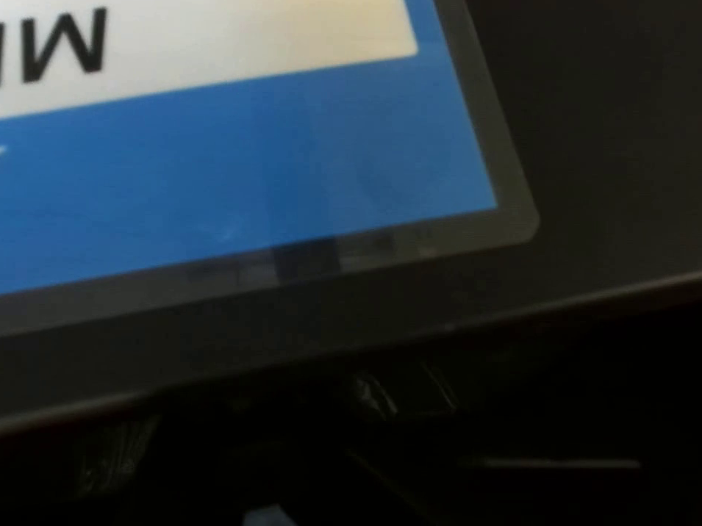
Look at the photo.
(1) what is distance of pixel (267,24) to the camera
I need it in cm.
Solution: Around 12.2cm.
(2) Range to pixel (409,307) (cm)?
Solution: 9.6cm from the camera.
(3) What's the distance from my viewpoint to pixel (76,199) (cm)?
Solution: It's roughly 10.8cm from the lens.
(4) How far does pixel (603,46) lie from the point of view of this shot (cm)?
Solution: About 11.5cm from the camera.
